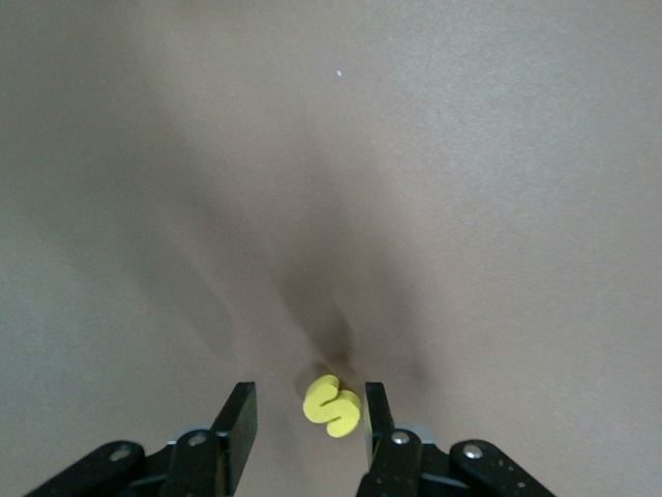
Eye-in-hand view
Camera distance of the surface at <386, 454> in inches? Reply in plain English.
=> About 4.2 inches.
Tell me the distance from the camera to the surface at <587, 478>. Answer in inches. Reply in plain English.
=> The surface at <587, 478> sits about 6.8 inches away.
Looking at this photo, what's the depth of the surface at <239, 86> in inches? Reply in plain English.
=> It's roughly 6.0 inches from the lens.
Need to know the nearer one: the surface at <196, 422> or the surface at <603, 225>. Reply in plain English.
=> The surface at <603, 225> is the nearer one.
